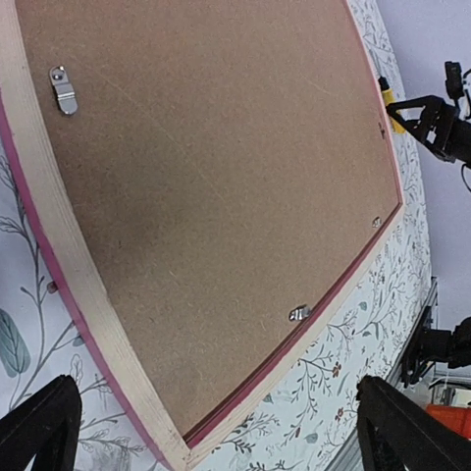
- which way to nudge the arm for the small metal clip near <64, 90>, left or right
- Left!
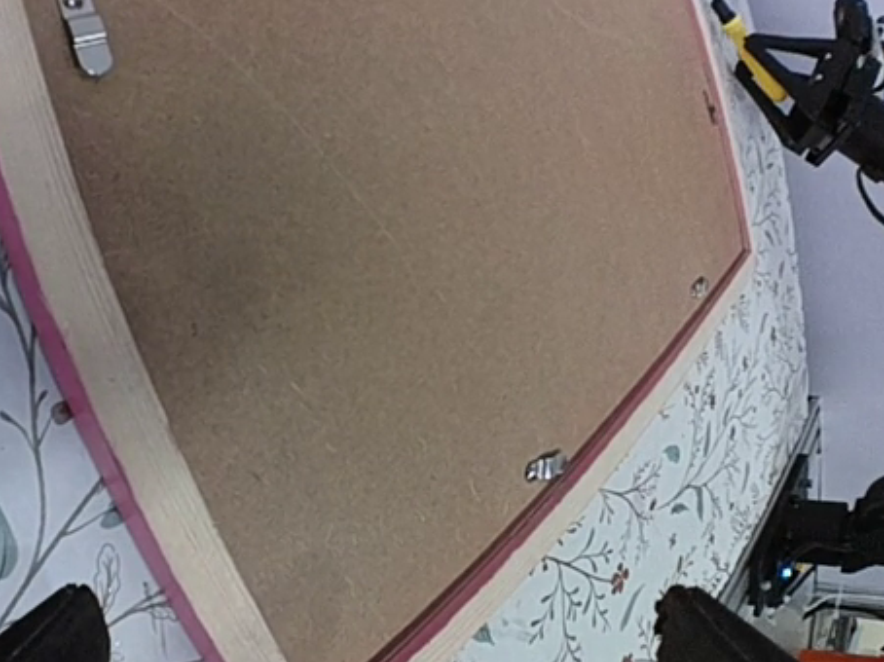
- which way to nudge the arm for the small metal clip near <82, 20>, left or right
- Left!
